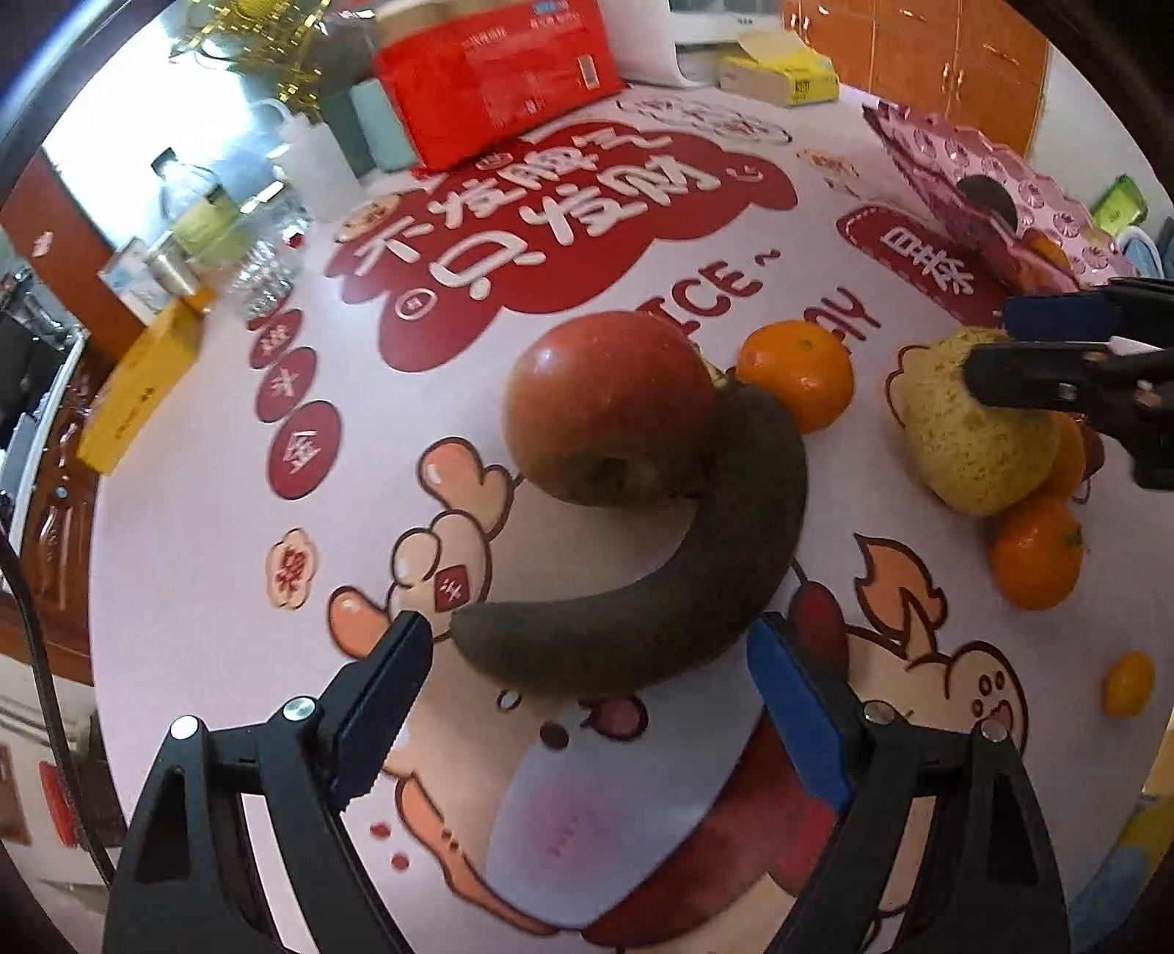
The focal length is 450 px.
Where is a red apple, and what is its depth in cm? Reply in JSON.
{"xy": [608, 410], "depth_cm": 11.2}
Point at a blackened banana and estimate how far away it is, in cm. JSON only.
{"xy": [660, 587], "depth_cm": 12.1}
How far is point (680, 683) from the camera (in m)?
0.133
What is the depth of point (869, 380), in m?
0.167
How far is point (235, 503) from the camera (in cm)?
20.1
